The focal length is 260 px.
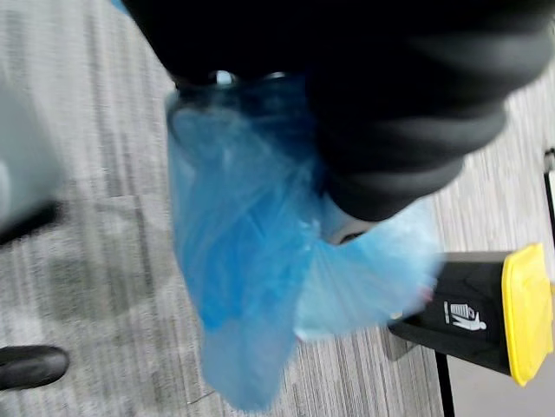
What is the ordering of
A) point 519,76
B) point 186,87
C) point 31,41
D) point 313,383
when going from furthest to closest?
1. point 313,383
2. point 31,41
3. point 186,87
4. point 519,76

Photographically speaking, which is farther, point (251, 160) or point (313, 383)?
point (313, 383)

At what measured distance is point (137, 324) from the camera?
0.536 metres

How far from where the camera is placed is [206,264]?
0.104 metres

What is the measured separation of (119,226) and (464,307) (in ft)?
2.952

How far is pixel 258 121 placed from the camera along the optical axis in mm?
82

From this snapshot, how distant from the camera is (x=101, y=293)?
505mm

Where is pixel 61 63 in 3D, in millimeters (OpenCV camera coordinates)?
(-423, -287, 486)

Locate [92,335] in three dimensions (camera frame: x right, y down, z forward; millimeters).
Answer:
(-366, 227, 492)

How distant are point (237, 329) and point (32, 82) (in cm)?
61.1

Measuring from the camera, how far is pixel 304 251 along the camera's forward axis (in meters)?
0.099

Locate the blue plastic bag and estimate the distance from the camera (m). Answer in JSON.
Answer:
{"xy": [247, 252], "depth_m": 0.100}

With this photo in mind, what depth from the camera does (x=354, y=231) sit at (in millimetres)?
95

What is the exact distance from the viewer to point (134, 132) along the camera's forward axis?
1.814ft

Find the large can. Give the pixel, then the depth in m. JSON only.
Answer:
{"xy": [490, 317], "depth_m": 0.679}

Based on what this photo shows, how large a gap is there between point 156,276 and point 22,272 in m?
0.214

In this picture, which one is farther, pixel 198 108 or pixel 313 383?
pixel 313 383

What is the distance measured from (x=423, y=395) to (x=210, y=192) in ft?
4.760

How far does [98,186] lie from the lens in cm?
51.1
